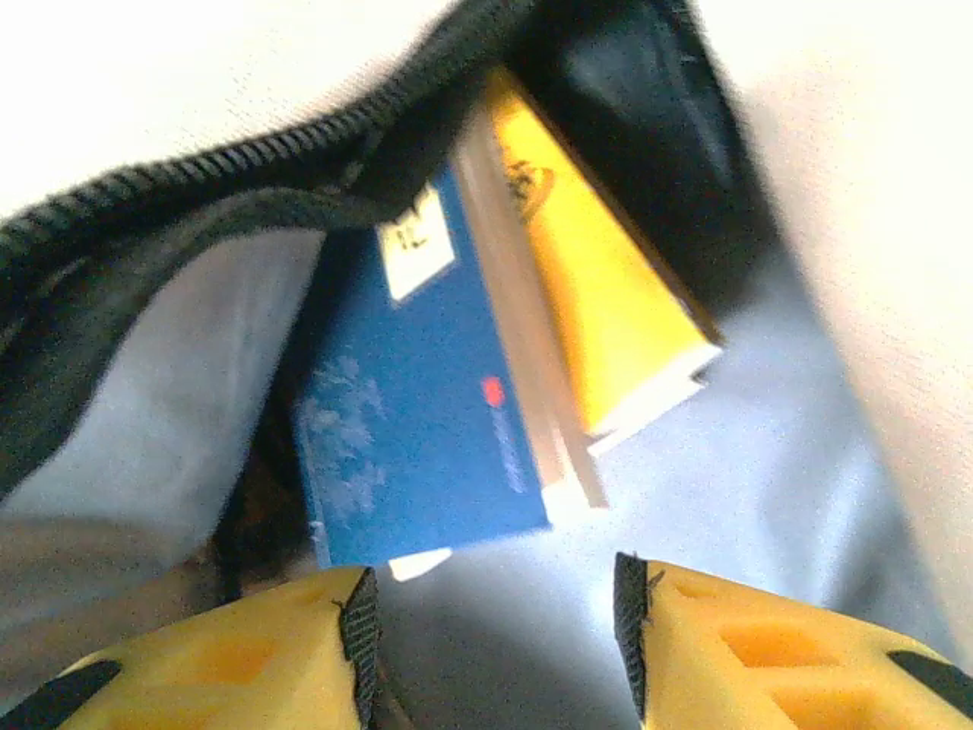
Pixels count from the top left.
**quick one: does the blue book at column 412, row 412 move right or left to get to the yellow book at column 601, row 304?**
Right.

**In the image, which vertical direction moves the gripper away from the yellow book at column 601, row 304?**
Down.

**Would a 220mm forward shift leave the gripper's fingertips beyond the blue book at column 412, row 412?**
Yes.

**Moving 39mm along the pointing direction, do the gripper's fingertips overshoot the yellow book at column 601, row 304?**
No.

